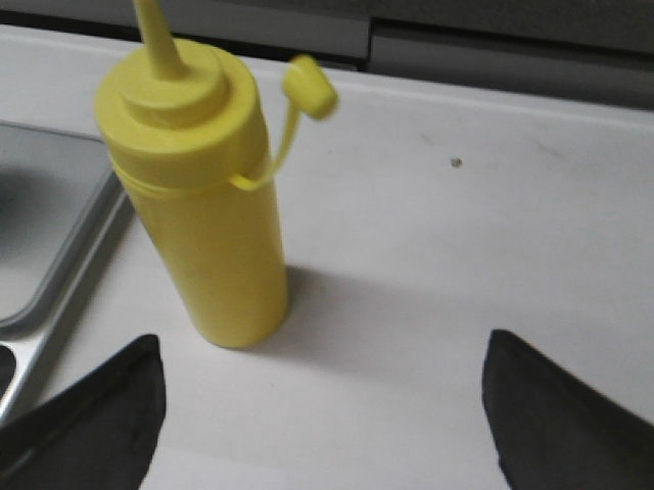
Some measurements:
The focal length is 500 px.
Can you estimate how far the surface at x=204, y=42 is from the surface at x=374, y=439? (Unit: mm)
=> 384 mm
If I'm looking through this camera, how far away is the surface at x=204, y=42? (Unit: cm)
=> 48 cm
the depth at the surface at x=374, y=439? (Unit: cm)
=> 27 cm
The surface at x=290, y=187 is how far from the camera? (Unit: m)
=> 0.38 m
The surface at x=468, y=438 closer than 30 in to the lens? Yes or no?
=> yes
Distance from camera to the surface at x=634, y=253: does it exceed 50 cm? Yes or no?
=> no
